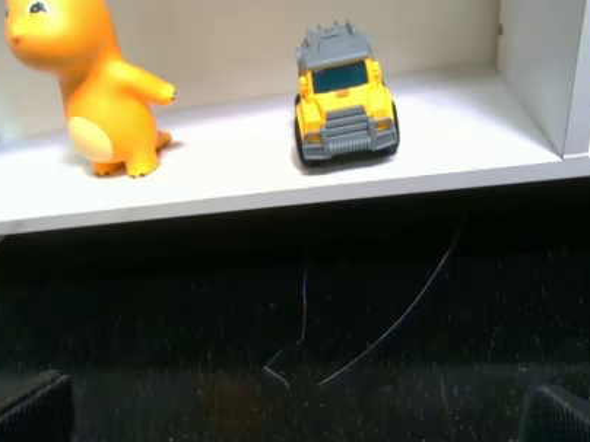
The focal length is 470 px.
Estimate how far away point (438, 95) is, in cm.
36.9
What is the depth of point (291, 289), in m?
0.36
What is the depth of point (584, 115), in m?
0.24
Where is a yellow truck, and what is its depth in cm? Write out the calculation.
Pixel: (345, 95)
Endpoints: (297, 98), (385, 86)
Size in the image = √((385 - 297)² + (98 - 86)²) = 89 px
True size ≈ 5.3 cm
Depth = focal length · true size / size in the image = 470 · 5.3 / 89 = 28.0 cm
